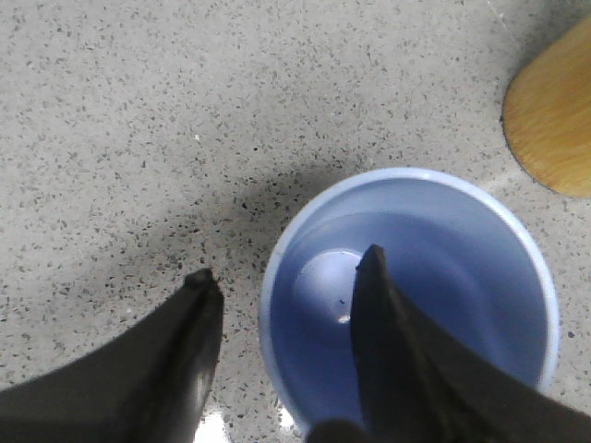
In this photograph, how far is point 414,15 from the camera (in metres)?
0.25

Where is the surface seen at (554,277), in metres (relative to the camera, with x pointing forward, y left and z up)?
(0.229, -0.129, -0.038)

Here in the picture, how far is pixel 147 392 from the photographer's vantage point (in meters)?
0.07

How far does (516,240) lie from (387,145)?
12.1cm

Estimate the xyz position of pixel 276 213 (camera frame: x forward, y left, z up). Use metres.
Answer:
(0.224, 0.010, -0.006)

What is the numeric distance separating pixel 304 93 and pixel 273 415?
0.517 ft

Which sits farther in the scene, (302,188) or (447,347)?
(302,188)

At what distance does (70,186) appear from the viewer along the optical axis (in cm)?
22.0

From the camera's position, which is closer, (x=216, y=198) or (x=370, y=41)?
(x=216, y=198)

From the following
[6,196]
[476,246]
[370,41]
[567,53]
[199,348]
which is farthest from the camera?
[370,41]

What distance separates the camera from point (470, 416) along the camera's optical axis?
0.07 metres

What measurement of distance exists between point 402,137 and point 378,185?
4.63 inches

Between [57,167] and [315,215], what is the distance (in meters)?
0.15

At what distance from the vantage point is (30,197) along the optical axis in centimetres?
21.8

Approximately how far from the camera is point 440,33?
24.8 centimetres

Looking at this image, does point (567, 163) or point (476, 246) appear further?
point (567, 163)

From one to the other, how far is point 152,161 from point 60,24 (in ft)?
0.29

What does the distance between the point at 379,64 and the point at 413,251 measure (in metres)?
0.12

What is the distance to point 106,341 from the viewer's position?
0.21 metres

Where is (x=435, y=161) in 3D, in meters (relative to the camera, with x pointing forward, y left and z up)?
(0.235, -0.072, 0.020)

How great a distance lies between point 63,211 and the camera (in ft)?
0.71

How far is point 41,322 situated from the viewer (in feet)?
0.68

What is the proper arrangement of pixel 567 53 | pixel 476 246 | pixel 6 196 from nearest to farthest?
1. pixel 476 246
2. pixel 567 53
3. pixel 6 196
